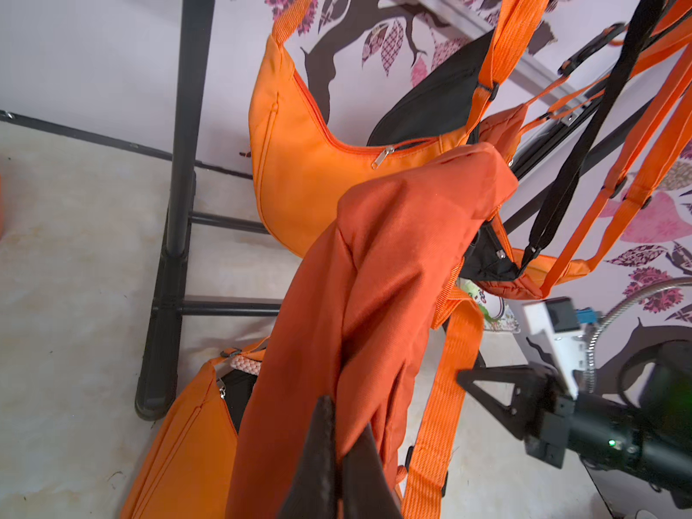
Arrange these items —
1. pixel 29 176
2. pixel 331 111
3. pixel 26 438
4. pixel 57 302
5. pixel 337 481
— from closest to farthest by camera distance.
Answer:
pixel 337 481, pixel 26 438, pixel 57 302, pixel 29 176, pixel 331 111

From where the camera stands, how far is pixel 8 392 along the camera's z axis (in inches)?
11.06

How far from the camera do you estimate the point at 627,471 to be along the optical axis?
0.29m

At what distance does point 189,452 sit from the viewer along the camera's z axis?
0.30 m

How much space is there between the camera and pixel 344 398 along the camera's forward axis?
8.4 cm

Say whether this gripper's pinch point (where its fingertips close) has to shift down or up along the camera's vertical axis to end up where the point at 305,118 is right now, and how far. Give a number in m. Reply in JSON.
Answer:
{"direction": "up", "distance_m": 0.190}

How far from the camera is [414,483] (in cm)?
32.4

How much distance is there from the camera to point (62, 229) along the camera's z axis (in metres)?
0.38

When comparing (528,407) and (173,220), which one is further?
(173,220)

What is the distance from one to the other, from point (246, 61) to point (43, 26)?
0.28 m

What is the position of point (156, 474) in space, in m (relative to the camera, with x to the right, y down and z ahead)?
(-0.184, 0.195, 0.280)

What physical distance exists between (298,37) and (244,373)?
51.9cm

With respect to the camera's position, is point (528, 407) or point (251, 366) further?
point (251, 366)

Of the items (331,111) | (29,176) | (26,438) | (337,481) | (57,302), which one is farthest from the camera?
(331,111)

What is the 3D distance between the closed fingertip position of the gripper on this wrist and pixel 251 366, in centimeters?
31.9

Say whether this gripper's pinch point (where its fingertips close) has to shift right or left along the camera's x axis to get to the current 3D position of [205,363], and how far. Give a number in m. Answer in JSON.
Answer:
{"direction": "left", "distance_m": 0.169}

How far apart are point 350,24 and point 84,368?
61.5cm

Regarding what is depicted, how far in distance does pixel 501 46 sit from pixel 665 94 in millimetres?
201

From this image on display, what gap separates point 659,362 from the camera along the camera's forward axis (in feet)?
0.90

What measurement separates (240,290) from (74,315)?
20.5 cm

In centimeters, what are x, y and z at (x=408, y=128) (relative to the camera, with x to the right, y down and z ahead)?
(8.0, -16.0, 37.8)

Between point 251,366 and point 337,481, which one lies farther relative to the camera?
point 251,366

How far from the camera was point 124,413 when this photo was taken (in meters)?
0.32

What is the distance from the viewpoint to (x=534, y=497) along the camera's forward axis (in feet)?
1.75

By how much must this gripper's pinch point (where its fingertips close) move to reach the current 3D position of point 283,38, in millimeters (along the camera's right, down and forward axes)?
(-54, -238, 161)

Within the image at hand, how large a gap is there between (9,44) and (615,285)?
3.910 ft

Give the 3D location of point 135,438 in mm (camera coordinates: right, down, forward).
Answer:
(-230, 182, 312)
